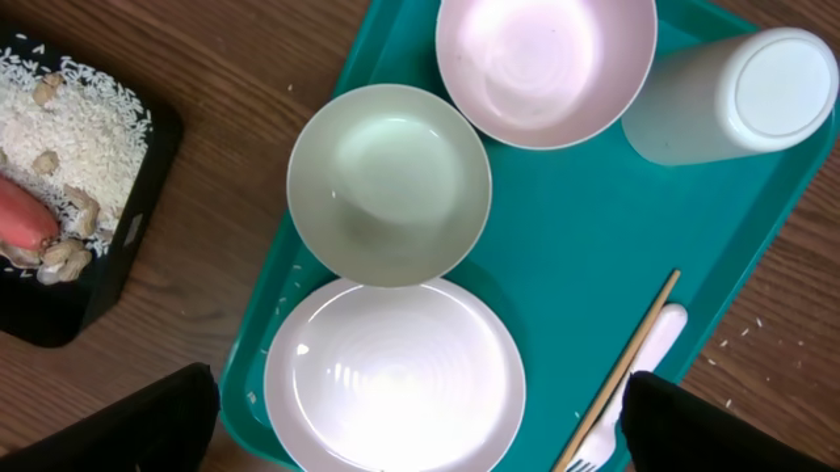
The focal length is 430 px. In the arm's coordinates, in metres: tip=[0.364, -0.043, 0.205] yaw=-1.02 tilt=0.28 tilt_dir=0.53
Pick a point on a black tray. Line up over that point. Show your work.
Black tray: pixel (47, 314)
Where the gripper would land: (418, 234)
Error right in the image ≈ -0.266 m
Error up in the image ≈ -0.061 m
Image right, in the arm's axes = (cos(yaw), sin(yaw)) = (cos(-1.02), sin(-1.02)) = (0.523, -0.852)
Image up, in the arm's axes = (-sin(yaw), cos(yaw)) = (0.852, 0.523)
Move = error right × image right + error up × image up = -0.266 × (0.523, -0.852) + (-0.061) × (0.852, 0.523) = (-0.191, 0.195) m
Target = tip + move = (0.364, -0.043) + (-0.191, 0.195) = (0.173, 0.152) m
Length of the move = √((-0.191)² + 0.195²) = 0.273 m
Lined up to begin with (within 0.02 m)? 0.273 ≥ 0.02, so no
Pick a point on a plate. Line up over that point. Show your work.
Plate: pixel (395, 373)
Where the gripper would land: (418, 234)
Error right in the image ≈ -0.017 m
Error up in the image ≈ -0.107 m
Image right, in the arm's axes = (cos(yaw), sin(yaw)) = (cos(-1.02), sin(-1.02)) = (0.523, -0.852)
Image up, in the arm's axes = (-sin(yaw), cos(yaw)) = (0.852, 0.523)
Move = error right × image right + error up × image up = -0.017 × (0.523, -0.852) + (-0.107) × (0.852, 0.523) = (-0.100, -0.041) m
Target = tip + move = (0.364, -0.043) + (-0.100, -0.041) = (0.264, -0.084) m
Length of the move = √((-0.100)² + (-0.041)²) = 0.108 m
Lined up to begin with (within 0.02 m)? 0.108 ≥ 0.02, so no
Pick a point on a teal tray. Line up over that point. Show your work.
Teal tray: pixel (605, 218)
Where the gripper would land: (418, 234)
Error right in the image ≈ 0.129 m
Error up in the image ≈ 0.011 m
Image right, in the arm's axes = (cos(yaw), sin(yaw)) = (cos(-1.02), sin(-1.02)) = (0.523, -0.852)
Image up, in the arm's axes = (-sin(yaw), cos(yaw)) = (0.852, 0.523)
Move = error right × image right + error up × image up = 0.129 × (0.523, -0.852) + 0.011 × (0.852, 0.523) = (0.077, -0.104) m
Target = tip + move = (0.364, -0.043) + (0.077, -0.104) = (0.441, -0.147) m
Length of the move = √(0.077² + (-0.104)²) = 0.129 m
Lined up to begin with (within 0.02 m)? 0.129 ≥ 0.02, so no
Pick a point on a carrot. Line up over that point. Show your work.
Carrot: pixel (28, 222)
Where the gripper would land: (418, 234)
Error right in the image ≈ -0.258 m
Error up in the image ≈ 0.007 m
Image right, in the arm's axes = (cos(yaw), sin(yaw)) = (cos(-1.02), sin(-1.02)) = (0.523, -0.852)
Image up, in the arm's axes = (-sin(yaw), cos(yaw)) = (0.852, 0.523)
Move = error right × image right + error up × image up = -0.258 × (0.523, -0.852) + 0.007 × (0.852, 0.523) = (-0.129, 0.223) m
Target = tip + move = (0.364, -0.043) + (-0.129, 0.223) = (0.235, 0.180) m
Length of the move = √((-0.129)² + 0.223²) = 0.258 m
Lined up to begin with (within 0.02 m)? 0.258 ≥ 0.02, so no
